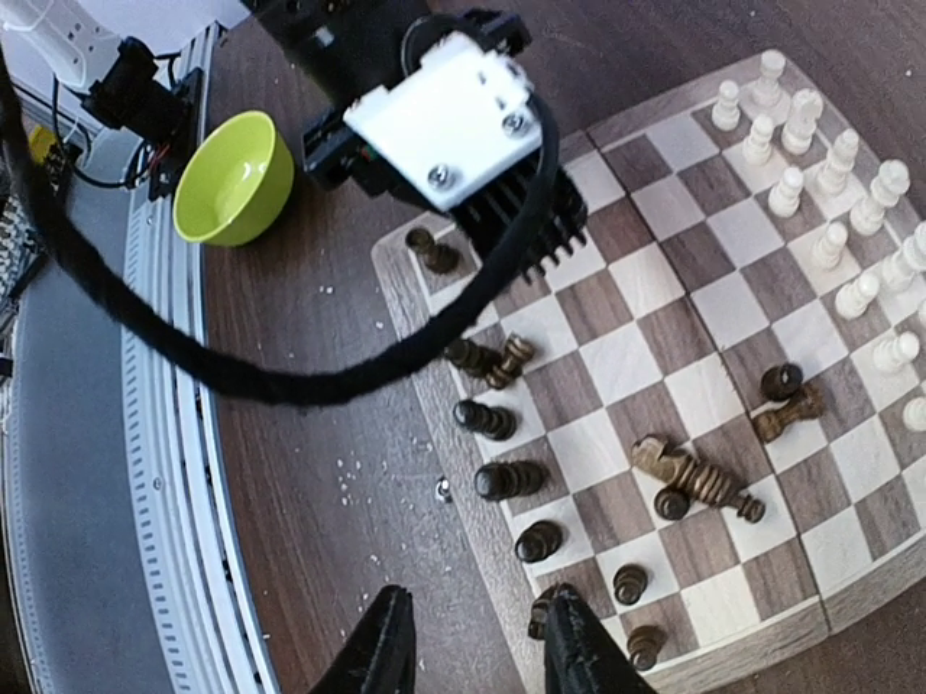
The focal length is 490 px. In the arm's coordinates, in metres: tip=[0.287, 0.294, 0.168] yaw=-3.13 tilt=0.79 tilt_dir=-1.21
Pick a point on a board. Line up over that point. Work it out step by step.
Board: at (692, 289)
Where the gripper would land: (570, 545)
Offset right in the picture ≈ 0.066 m
Offset up in the picture ≈ 0.112 m
Picture right, in the arm's axes = (cos(yaw), sin(yaw)) = (cos(-3.13), sin(-3.13)) = (-1.000, -0.012)
Picture up, in the arm's axes = (-sin(yaw), cos(yaw)) = (0.012, -1.000)
Move = offset right · picture right + offset up · picture up = 0.066 · (-1.000, -0.012) + 0.112 · (0.012, -1.000) = (-0.065, -0.113) m
Goal = tip + move = (0.287, 0.294) + (-0.065, -0.113) = (0.222, 0.181) m
Distance to move = √((-0.065)² + (-0.113)²) = 0.130 m
Lined up before moving (within 0.02 m)? 0.130 ≥ 0.02, so no
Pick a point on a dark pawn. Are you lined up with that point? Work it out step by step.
Dark pawn: at (541, 538)
Where the gripper would land: (570, 545)
Offset right in the picture ≈ -0.007 m
Offset up in the picture ≈ 0.006 m
Picture right, in the arm's axes = (cos(yaw), sin(yaw)) = (cos(-3.13), sin(-3.13)) = (-1.000, -0.012)
Picture up, in the arm's axes = (-sin(yaw), cos(yaw)) = (0.012, -1.000)
Move = offset right · picture right + offset up · picture up = -0.007 · (-1.000, -0.012) + 0.006 · (0.012, -1.000) = (0.007, -0.006) m
Goal = tip + move = (0.287, 0.294) + (0.007, -0.006) = (0.294, 0.288) m
Distance to move = √(0.007² + (-0.006)²) = 0.009 m
Lined up (within 0.02 m)? 0.009 < 0.02, so yes
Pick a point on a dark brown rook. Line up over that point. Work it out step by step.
Dark brown rook: at (442, 259)
Where the gripper would land: (570, 545)
Offset right in the picture ≈ -0.057 m
Offset up in the picture ≈ 0.145 m
Picture right, in the arm's axes = (cos(yaw), sin(yaw)) = (cos(-3.13), sin(-3.13)) = (-1.000, -0.012)
Picture up, in the arm's axes = (-sin(yaw), cos(yaw)) = (0.012, -1.000)
Move = offset right · picture right + offset up · picture up = -0.057 · (-1.000, -0.012) + 0.145 · (0.012, -1.000) = (0.059, -0.144) m
Goal = tip + move = (0.287, 0.294) + (0.059, -0.144) = (0.346, 0.150) m
Distance to move = √(0.059² + (-0.144)²) = 0.156 m
Lined up before moving (within 0.02 m)? 0.156 ≥ 0.02, so no
